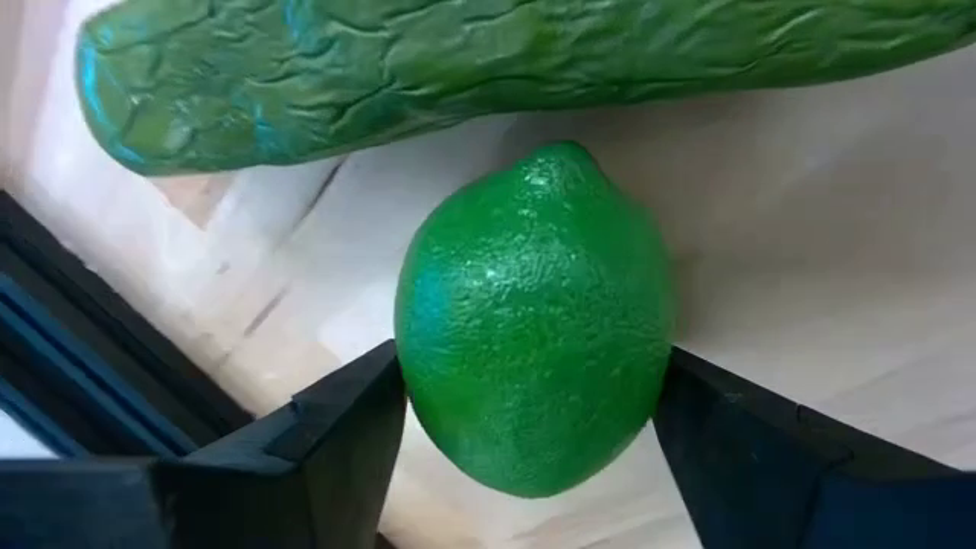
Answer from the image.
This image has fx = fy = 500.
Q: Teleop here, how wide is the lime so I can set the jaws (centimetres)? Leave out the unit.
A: 5.2
